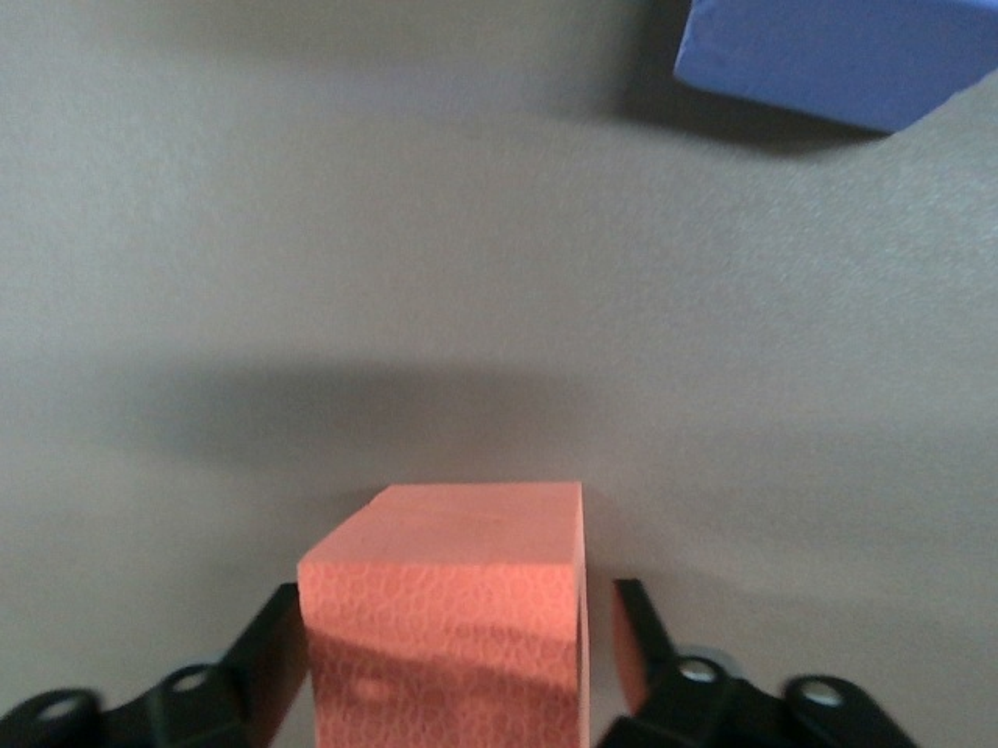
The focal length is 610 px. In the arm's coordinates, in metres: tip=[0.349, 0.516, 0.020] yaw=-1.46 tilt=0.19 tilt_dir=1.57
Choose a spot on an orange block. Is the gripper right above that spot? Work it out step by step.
Orange block: at (446, 616)
Where the gripper would land: (463, 595)
Error right in the image ≈ 0.008 m (as if seen from straight overhead; perspective puts the point's pixel left of the landing spot)
Error up in the image ≈ 0.017 m (as if seen from straight overhead; perspective puts the point's pixel below the landing spot)
Image right, in the arm's axes = (cos(yaw), sin(yaw)) = (cos(-1.46), sin(-1.46)) = (0.111, -0.994)
Image up, in the arm's axes = (-sin(yaw), cos(yaw)) = (0.994, 0.111)
Move = error right · image right + error up · image up = 0.008 · (0.111, -0.994) + 0.017 · (0.994, 0.111) = (0.018, -0.006) m
Goal = tip + move = (0.349, 0.516) + (0.018, -0.006) = (0.367, 0.510) m
Length of the move = √(0.018² + (-0.006)²) = 0.019 m
Lined up (within 0.02 m)? 0.019 < 0.02, so yes
